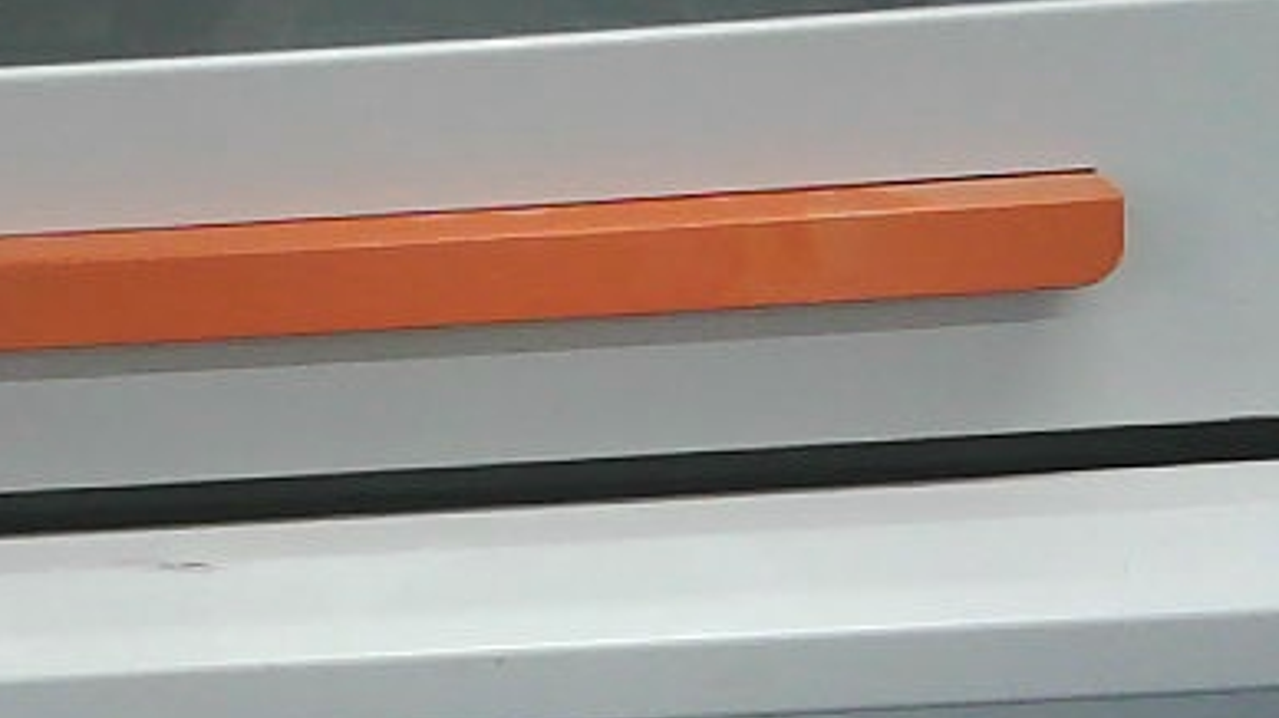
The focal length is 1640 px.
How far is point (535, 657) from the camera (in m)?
0.36
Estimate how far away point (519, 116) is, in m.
0.38
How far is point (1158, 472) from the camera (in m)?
0.41
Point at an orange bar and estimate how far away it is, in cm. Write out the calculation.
Position in the image: (993, 235)
Endpoints: (276, 226), (282, 334)
Size in the image = sqrt((282 - 276)^2 + (334 - 226)^2) = 108 px
Real size: about 2.6 cm
Depth = focal length * real size / size in the image = 1640 * 2.6 / 108 = 39.5 cm
